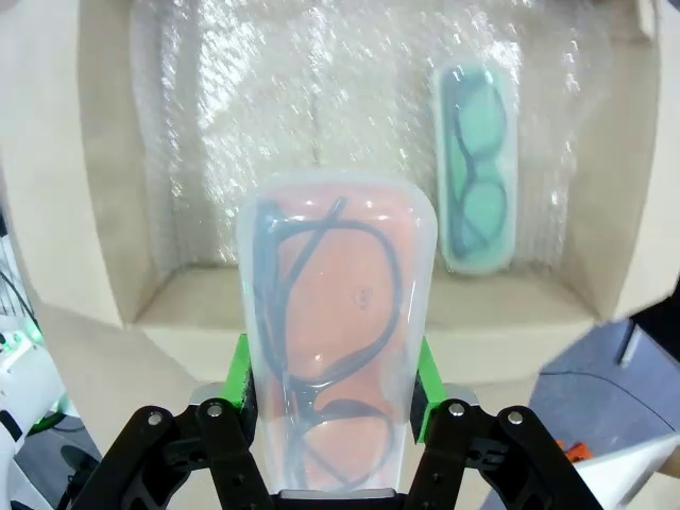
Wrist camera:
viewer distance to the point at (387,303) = 4.3 inches
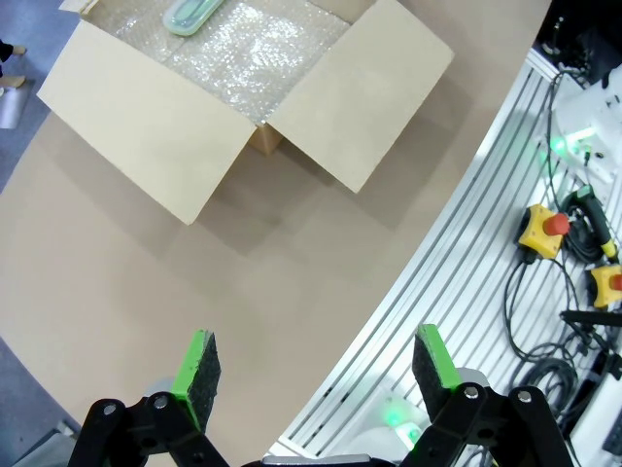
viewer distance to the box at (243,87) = 17.5 inches
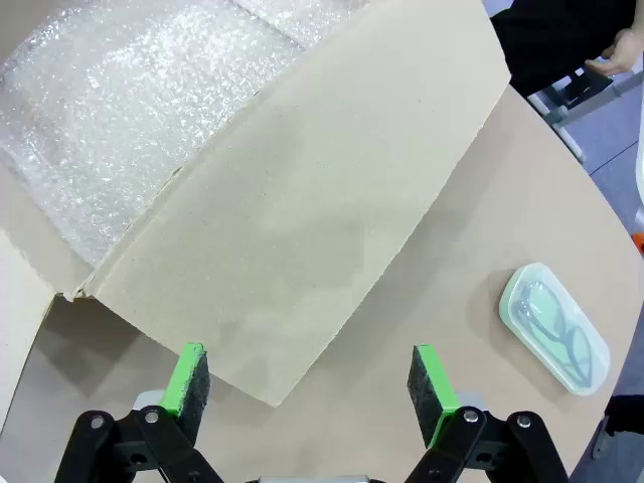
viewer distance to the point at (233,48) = 9.7 inches
